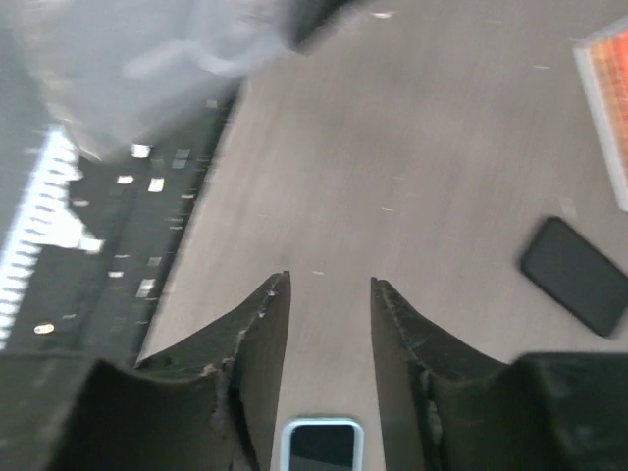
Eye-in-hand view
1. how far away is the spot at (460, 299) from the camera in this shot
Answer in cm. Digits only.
44.5
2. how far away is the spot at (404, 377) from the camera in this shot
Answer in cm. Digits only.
7.4
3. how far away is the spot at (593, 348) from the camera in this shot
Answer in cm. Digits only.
46.9
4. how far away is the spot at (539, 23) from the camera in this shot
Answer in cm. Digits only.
45.6
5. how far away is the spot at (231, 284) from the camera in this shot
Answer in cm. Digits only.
41.0
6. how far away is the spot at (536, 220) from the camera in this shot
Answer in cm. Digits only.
45.7
